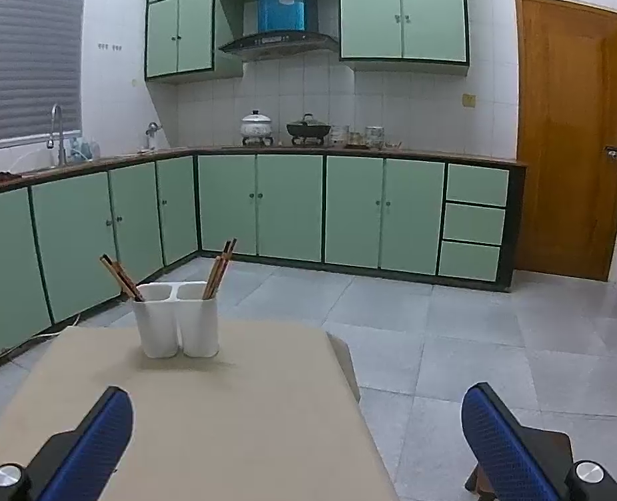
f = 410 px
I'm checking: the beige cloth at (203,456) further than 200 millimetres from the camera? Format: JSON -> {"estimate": true}
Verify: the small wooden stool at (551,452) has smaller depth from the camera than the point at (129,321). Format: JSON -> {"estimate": true}
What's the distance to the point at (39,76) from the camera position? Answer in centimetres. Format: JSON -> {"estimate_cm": 192.5}
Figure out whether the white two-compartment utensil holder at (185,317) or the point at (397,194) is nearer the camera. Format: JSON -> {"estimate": "white two-compartment utensil holder at (185,317)"}
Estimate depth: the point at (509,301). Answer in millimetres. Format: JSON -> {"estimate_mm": 2193}
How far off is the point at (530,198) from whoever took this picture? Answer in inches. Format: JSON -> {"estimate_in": 102.5}
